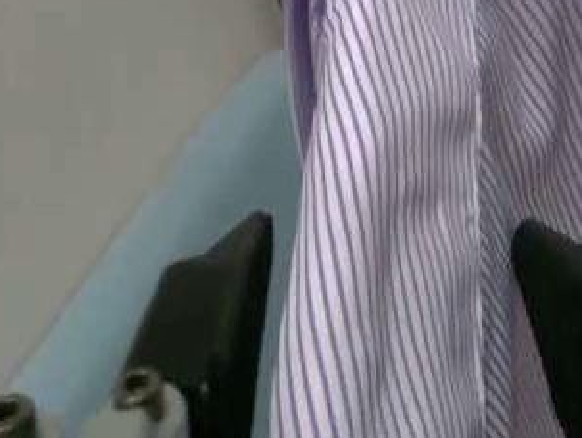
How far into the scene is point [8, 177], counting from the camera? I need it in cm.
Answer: 67.5 centimetres
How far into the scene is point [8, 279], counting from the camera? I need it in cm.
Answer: 65.5 centimetres
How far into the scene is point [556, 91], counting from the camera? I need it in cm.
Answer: 17.2 centimetres
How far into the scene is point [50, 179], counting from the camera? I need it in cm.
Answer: 70.9 centimetres
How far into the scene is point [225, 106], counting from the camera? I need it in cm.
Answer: 92.4 centimetres
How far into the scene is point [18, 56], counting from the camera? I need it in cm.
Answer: 70.9 centimetres
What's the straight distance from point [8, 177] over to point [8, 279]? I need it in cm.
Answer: 8.2 centimetres
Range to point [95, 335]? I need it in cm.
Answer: 70.2 centimetres
